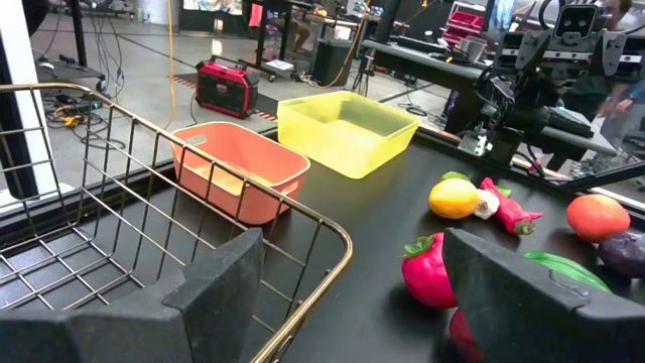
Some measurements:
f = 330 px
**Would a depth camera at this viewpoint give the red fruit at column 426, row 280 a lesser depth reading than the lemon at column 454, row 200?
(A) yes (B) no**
(A)

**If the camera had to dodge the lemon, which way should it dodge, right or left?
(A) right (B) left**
(B)

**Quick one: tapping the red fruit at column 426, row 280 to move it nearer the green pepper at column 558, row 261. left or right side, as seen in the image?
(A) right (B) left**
(B)

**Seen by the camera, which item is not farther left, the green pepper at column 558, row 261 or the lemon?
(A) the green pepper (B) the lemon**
(A)

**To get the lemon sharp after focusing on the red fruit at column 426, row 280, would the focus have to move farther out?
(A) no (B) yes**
(B)

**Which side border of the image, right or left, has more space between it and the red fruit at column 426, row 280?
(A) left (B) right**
(A)

